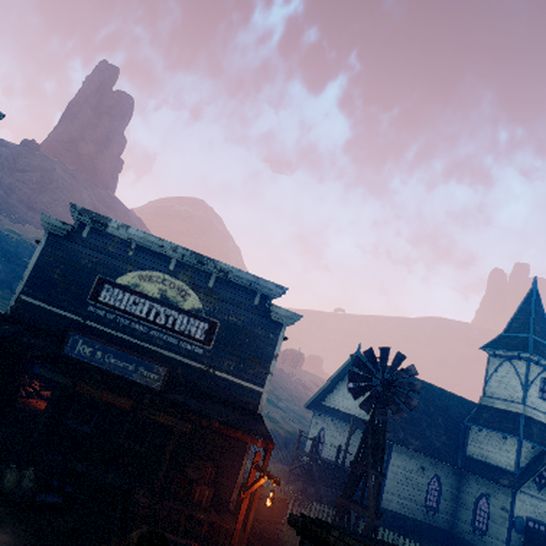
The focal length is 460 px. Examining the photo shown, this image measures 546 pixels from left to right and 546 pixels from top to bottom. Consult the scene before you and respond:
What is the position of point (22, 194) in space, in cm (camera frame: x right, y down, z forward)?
(-4210, -1295, 7115)

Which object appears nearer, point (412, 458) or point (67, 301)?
point (67, 301)

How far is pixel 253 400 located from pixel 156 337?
14.1ft

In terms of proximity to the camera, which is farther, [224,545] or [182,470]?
[182,470]

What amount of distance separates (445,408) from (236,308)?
29014mm

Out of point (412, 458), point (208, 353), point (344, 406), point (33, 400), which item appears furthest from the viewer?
point (344, 406)

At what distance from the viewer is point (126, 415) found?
16809 mm

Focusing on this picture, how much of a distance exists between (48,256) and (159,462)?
26.9ft

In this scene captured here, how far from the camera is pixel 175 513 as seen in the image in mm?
15185

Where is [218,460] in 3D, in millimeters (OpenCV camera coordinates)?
(-2087, 6506, 17584)

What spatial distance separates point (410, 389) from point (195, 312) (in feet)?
29.3

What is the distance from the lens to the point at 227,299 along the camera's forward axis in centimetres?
1842

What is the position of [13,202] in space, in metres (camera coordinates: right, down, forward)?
(-41.89, -11.05, 68.42)

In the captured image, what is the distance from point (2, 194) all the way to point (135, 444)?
65.6 metres

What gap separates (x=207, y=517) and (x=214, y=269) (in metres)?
8.07

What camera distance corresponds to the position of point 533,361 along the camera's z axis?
3642 cm

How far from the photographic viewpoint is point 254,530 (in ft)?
58.6

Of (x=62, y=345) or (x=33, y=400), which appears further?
(x=33, y=400)

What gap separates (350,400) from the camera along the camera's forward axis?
40.4 meters

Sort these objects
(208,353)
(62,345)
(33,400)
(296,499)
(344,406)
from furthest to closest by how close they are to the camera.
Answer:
(344,406) > (296,499) > (33,400) > (208,353) > (62,345)

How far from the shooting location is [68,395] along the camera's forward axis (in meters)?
16.3

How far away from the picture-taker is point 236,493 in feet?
57.7

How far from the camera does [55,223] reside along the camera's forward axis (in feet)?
54.2
